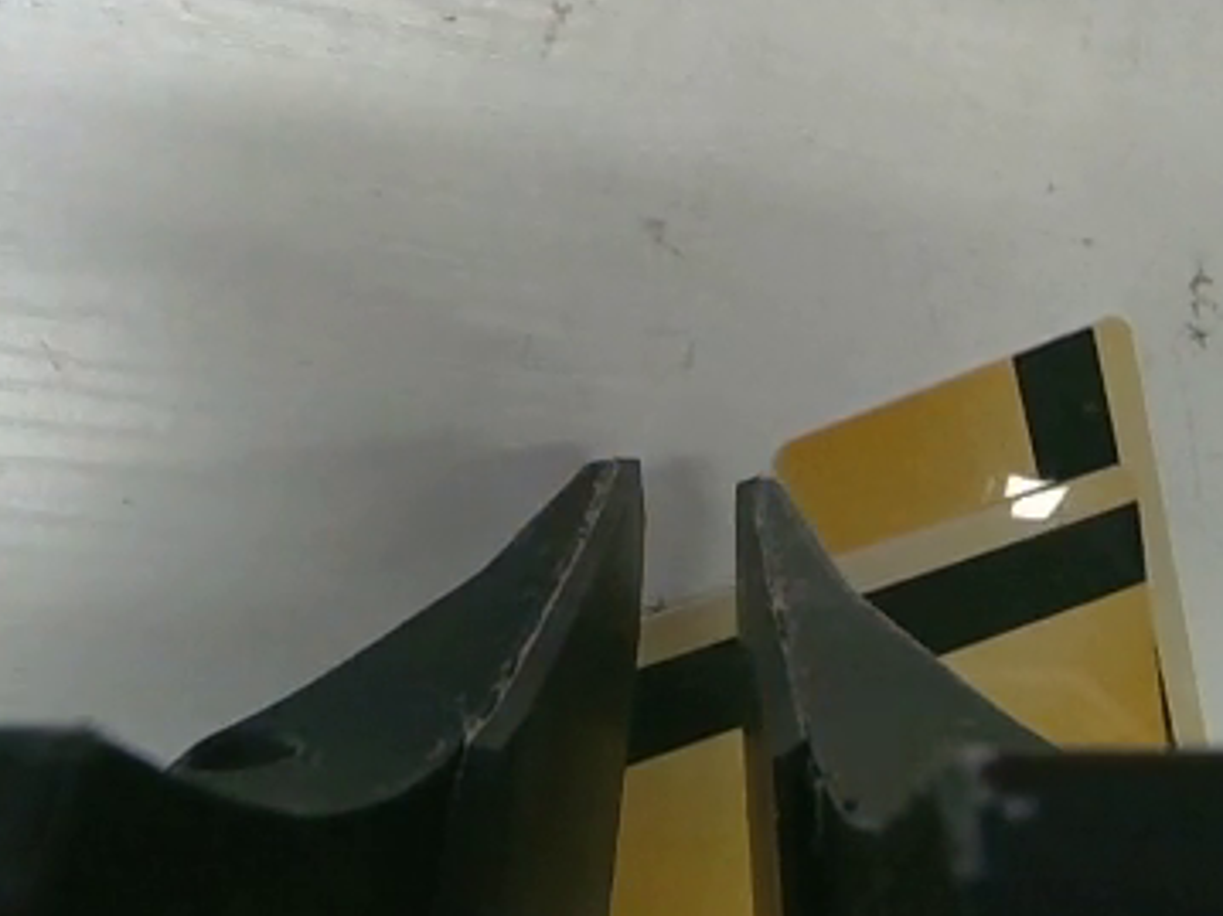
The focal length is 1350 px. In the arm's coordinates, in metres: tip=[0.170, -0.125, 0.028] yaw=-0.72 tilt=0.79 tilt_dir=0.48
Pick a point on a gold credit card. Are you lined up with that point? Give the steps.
Gold credit card: pixel (989, 505)
Going straight down, the gripper lands at: (643, 466)
Gap right in the picture ≈ 0.049 m
Gap up in the picture ≈ -0.009 m
Picture right, in the arm's axes = (cos(yaw), sin(yaw)) = (cos(-0.72), sin(-0.72)) = (0.752, -0.659)
Picture up, in the arm's axes = (-sin(yaw), cos(yaw)) = (0.659, 0.752)
Move = gap right * picture right + gap up * picture up = 0.049 * (0.752, -0.659) + (-0.009) * (0.659, 0.752) = (0.031, -0.039) m
Target = tip + move = (0.170, -0.125) + (0.031, -0.039) = (0.201, -0.164) m
Distance to move = sqrt(0.031^2 + (-0.039)^2) = 0.050 m
Lined up (within 0.02 m)? 0.050 >= 0.02, so no
